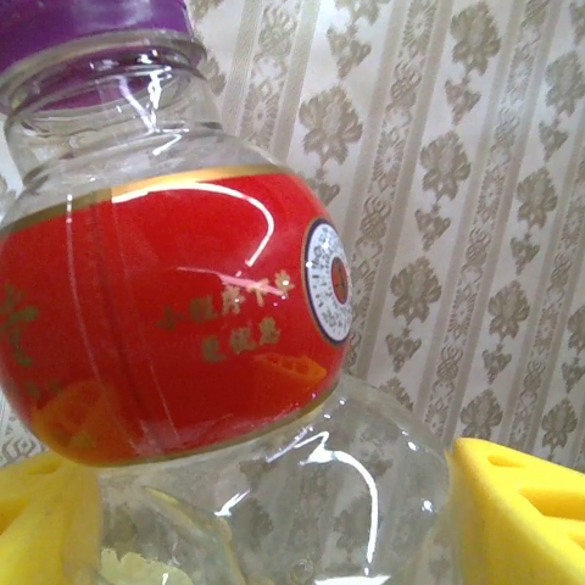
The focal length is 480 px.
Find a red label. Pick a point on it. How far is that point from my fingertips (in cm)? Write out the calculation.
Where the fingertips would meet: at (274, 467), depth: about 9.4 cm
Red label: at (154, 329), depth: about 6.4 cm
Ahead = object depth - fingertip depth = 6.4 - 9.4 = -3.0 cm
Right of the fingertips: about -1.7 cm
Down from the fingertips: about -2.9 cm
Distance = sqrt(ahead^2 + right^2 + down^2) = sqrt((-3.0)^2 + (-1.7)^2 + (-2.9)^2) = 4.5 cm
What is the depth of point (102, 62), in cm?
7.1
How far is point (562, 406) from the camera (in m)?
0.623
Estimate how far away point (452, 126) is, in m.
0.495
